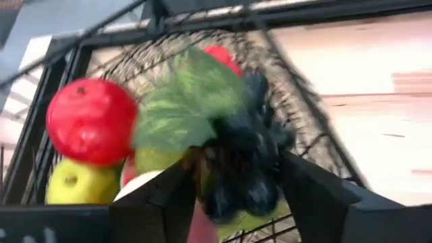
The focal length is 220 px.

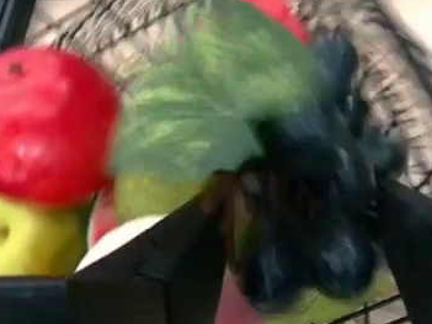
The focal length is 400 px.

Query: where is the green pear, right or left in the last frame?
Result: left
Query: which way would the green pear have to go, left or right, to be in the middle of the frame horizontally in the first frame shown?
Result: right
